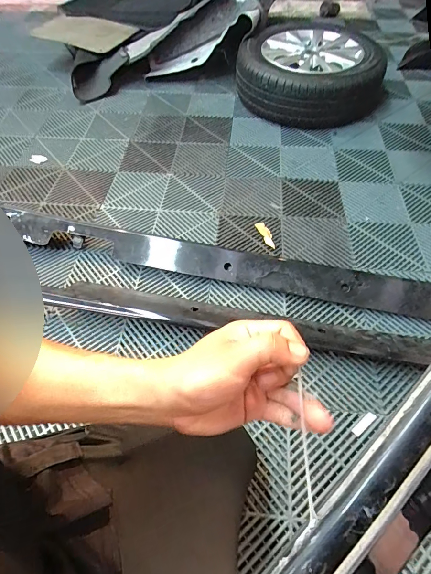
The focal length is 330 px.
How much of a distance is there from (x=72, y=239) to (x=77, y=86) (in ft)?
3.937

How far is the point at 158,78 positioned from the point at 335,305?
1.598 m

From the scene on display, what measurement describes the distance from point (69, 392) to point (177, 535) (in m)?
0.253

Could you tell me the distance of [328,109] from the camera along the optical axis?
129.2cm

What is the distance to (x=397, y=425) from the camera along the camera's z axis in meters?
0.255

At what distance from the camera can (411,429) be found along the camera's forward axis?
25.2 cm

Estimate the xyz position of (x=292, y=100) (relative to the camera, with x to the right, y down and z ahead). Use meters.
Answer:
(0.293, -0.710, 1.270)

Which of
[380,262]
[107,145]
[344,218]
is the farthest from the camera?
[107,145]

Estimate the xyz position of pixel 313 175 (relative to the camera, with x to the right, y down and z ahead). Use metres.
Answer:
(0.346, -0.395, 1.172)

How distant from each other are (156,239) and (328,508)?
988 millimetres

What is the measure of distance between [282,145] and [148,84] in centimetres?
98.4

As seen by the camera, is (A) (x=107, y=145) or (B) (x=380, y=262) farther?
(A) (x=107, y=145)

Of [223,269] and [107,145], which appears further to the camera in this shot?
[107,145]

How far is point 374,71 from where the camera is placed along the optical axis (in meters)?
1.255

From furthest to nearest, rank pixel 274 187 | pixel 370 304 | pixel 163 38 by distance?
pixel 163 38
pixel 274 187
pixel 370 304

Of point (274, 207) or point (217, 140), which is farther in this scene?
point (217, 140)

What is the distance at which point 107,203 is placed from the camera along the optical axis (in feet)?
3.641

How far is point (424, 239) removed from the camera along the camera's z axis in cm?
97.1

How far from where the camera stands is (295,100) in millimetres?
1264

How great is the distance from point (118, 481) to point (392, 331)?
0.691 metres

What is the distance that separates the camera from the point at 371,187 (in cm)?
113.5

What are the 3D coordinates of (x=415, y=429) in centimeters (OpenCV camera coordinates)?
(15.2, 10.8, 25.2)

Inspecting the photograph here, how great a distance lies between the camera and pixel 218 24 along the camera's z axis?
1474 mm
